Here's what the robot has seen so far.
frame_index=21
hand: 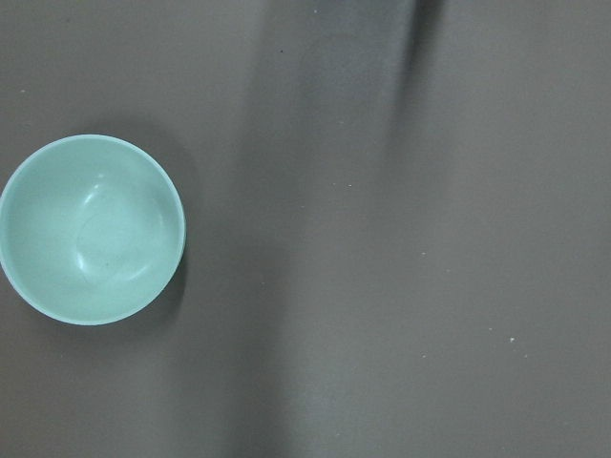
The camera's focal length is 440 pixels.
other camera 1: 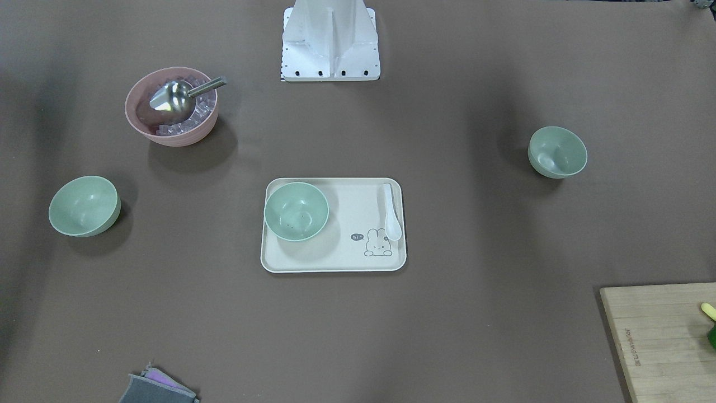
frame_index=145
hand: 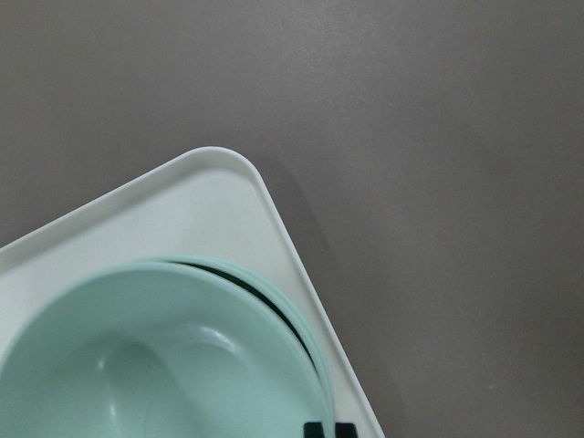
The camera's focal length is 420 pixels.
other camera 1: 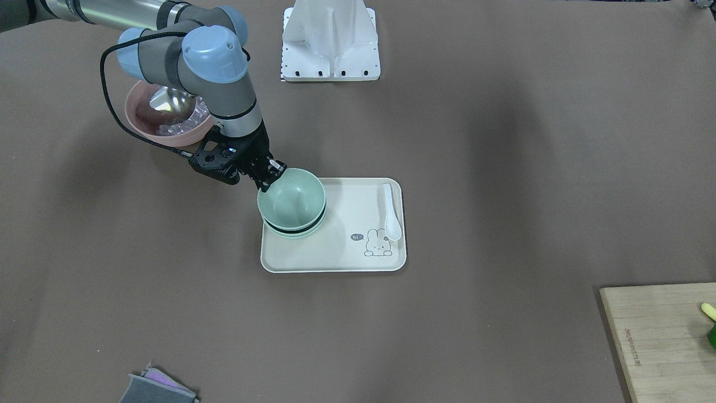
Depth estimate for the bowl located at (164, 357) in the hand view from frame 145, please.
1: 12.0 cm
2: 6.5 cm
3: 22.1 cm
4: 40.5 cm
3

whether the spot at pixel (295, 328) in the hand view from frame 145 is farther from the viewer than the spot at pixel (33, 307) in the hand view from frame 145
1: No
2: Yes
1

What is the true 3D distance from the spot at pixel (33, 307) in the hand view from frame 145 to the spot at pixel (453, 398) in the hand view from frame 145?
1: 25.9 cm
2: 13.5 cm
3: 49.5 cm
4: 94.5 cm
1

